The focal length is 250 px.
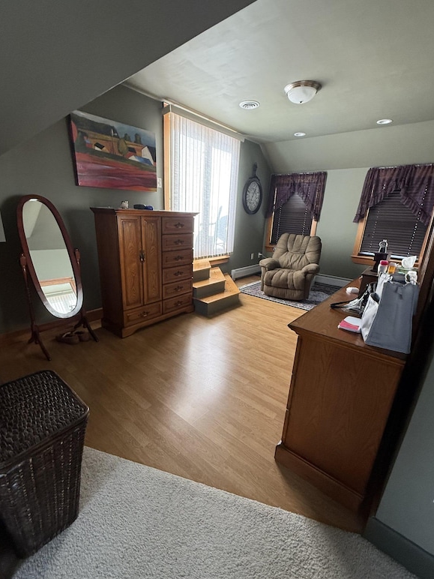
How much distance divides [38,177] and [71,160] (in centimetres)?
35

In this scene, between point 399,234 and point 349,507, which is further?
point 399,234

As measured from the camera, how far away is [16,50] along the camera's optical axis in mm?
515

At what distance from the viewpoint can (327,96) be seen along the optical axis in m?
2.76

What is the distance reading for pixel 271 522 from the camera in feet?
3.53

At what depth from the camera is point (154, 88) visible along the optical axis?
2687mm

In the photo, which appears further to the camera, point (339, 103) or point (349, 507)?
point (339, 103)

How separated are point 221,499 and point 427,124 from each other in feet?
15.6

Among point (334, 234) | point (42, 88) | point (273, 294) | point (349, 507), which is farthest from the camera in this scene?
point (334, 234)

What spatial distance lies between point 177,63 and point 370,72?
1.69 m

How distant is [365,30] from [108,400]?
3.10 metres

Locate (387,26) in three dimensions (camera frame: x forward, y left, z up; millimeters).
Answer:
(1761, -1139, 1754)

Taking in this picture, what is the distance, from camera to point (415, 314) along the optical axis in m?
1.05

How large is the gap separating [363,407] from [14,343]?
2770 millimetres

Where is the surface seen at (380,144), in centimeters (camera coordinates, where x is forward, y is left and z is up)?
(392, -246, 218)

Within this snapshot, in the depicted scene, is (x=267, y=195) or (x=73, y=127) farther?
(x=267, y=195)

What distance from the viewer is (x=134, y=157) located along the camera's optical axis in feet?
9.10

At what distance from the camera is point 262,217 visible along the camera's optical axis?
17.8 ft

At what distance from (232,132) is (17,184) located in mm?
3117

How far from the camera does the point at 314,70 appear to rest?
229 cm

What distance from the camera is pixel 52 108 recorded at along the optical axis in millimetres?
792

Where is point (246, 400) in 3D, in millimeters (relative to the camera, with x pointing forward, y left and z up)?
(1776, -212, -802)

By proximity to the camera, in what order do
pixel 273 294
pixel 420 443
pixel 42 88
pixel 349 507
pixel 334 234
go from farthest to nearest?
pixel 334 234 > pixel 273 294 > pixel 349 507 > pixel 420 443 > pixel 42 88
